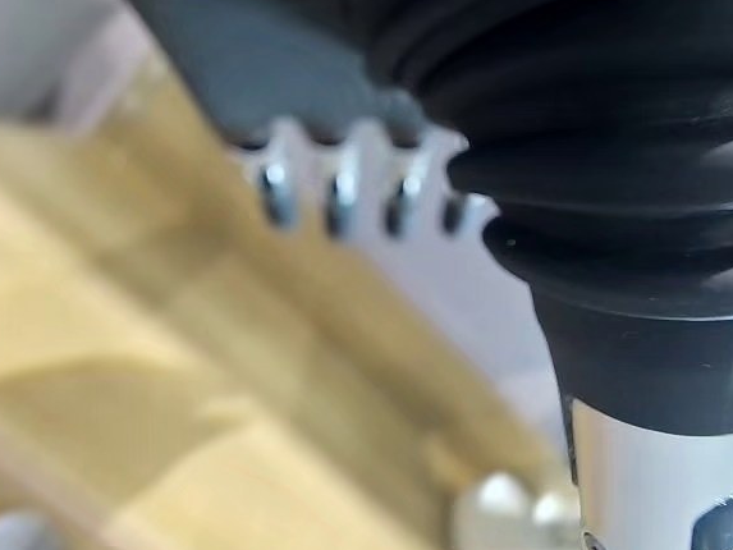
Query: Checking: how far is the spot at (540, 209) from my camera right now? No need to be exact.
Result: 6 cm
Query: What's the depth of the spot at (581, 476) in this frame? No need to be exact.
Result: 8 cm
Query: camera to the spot at (567, 400) distance pls
No need to be exact.
Result: 8 cm
Query: Checking: how far is the spot at (635, 455) from my camera right now? No need to be exact.
Result: 7 cm
Query: I need to know: is the spot at (206, 102) over 12 cm from the camera?
Result: no
